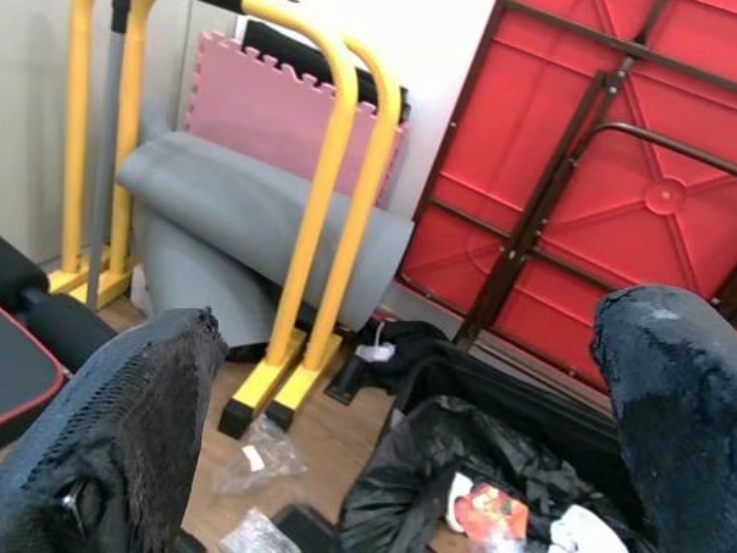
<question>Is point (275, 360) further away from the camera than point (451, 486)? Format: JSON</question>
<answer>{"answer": true}</answer>
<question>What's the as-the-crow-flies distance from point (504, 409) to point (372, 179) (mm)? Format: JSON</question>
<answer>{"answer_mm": 472}</answer>
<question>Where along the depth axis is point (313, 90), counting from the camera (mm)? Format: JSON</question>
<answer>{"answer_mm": 1323}</answer>
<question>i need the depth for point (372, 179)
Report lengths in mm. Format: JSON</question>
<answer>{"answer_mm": 1058}</answer>
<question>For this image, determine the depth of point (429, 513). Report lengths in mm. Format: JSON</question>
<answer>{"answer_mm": 851}</answer>
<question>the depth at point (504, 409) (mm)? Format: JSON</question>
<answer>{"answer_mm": 1057}</answer>
